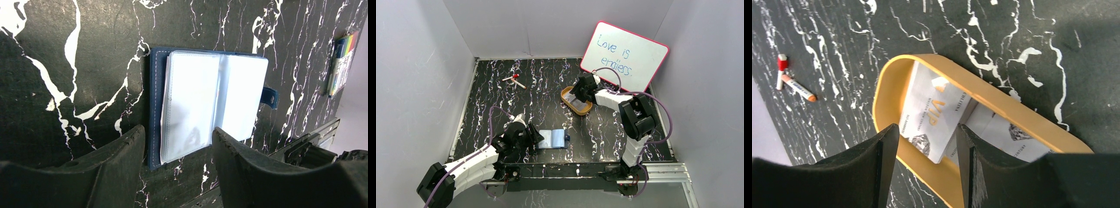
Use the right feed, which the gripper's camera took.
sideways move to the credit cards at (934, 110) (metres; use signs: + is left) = -0.007
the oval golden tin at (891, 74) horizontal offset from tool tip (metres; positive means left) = 0.032
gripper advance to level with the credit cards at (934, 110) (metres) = 0.020
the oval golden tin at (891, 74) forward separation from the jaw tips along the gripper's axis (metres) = 0.048
